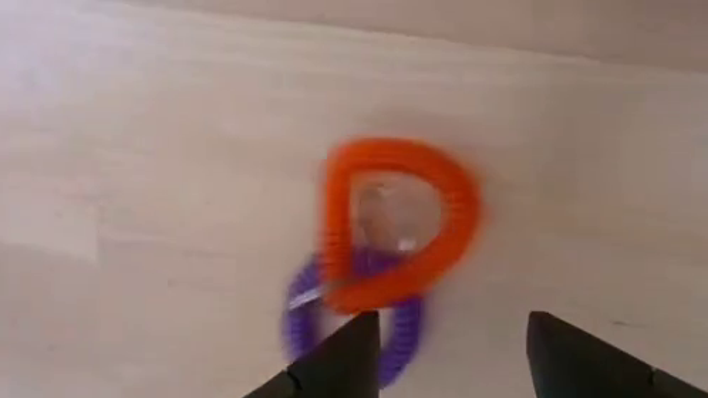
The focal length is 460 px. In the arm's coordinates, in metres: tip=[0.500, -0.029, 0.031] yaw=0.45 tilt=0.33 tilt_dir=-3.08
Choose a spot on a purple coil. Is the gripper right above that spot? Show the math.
Purple coil: at (371, 262)
Where the gripper would land: (487, 285)
Offset right in the picture ≈ -0.035 m
Offset up in the picture ≈ 0.007 m
Picture right, in the arm's axes = (cos(yaw), sin(yaw)) = (cos(0.45), sin(0.45)) = (0.900, 0.435)
Picture up, in the arm's axes = (-sin(yaw), cos(yaw)) = (-0.435, 0.900)
Move = offset right · picture right + offset up · picture up = -0.035 · (0.900, 0.435) + 0.007 · (-0.435, 0.900) = (-0.035, -0.009) m
Goal = tip + move = (0.500, -0.029) + (-0.035, -0.009) = (0.465, -0.038) m
Distance to move = √((-0.035)² + (-0.009)²) = 0.036 m
Lined up (within 0.02 m)? 0.036 ≥ 0.02, so no
